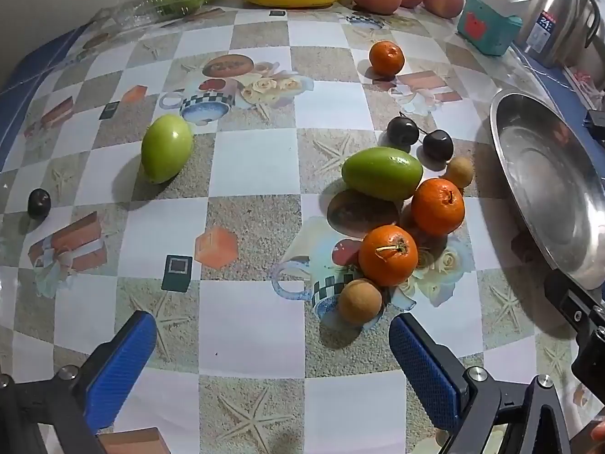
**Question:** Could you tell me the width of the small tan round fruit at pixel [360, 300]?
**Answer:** 0.027 meters

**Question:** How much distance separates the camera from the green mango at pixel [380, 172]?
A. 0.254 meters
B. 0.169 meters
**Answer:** B

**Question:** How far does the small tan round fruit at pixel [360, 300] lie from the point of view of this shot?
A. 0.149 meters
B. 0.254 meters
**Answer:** A

